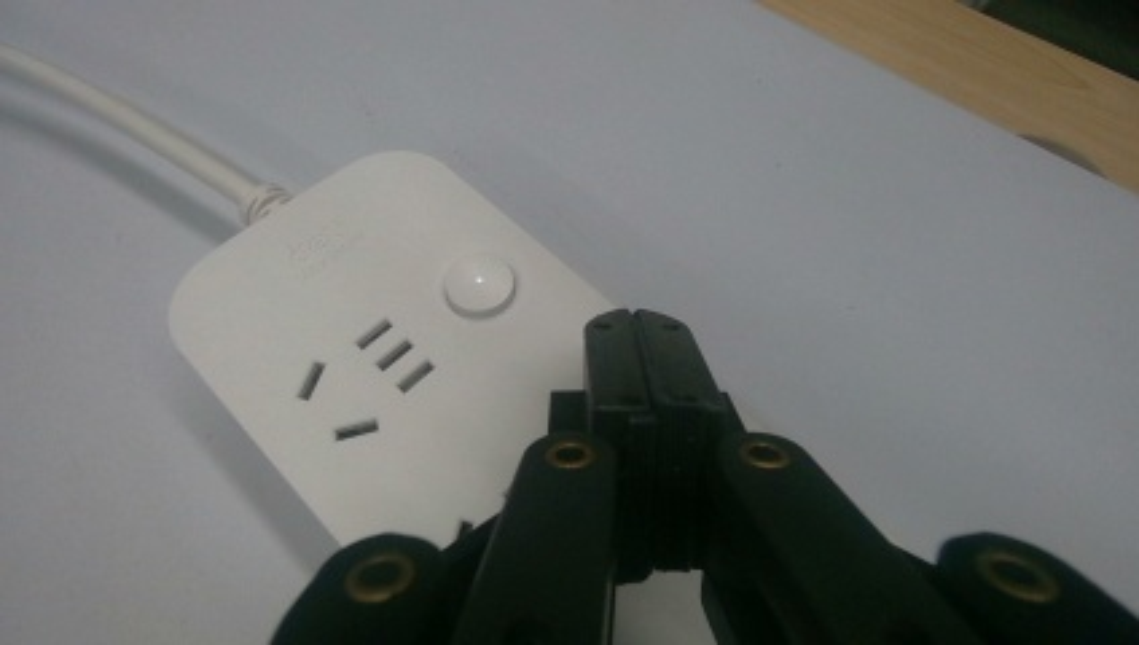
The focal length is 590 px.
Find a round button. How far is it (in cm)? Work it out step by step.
Position in the image: (482, 283)
Edge pixels: (444, 286), (514, 286)
Size in the image = 514 − 444 = 70 px
Physical size ≈ 1.4 cm
Depth = focal length × physical size ÷ size in the image = 590 × 1.4 ÷ 70 = 11.8 cm
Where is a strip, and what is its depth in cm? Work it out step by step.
Position in the image: (363, 364)
Edge pixels: (264, 455), (528, 235)
Size in the image = √((528 − 264)² + (455 − 235)²) = 344 px
Physical size ≈ 6.6 cm
Depth = focal length × physical size ÷ size in the image = 590 × 6.6 ÷ 344 = 11.3 cm
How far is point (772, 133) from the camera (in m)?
0.191
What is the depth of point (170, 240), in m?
0.158
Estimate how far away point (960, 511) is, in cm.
13.6
